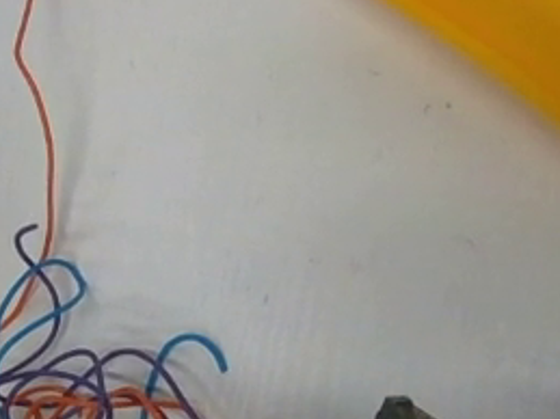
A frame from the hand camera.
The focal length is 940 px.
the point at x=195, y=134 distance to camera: 291 mm
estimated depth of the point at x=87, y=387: 283 mm
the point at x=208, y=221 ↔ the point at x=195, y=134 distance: 28 mm
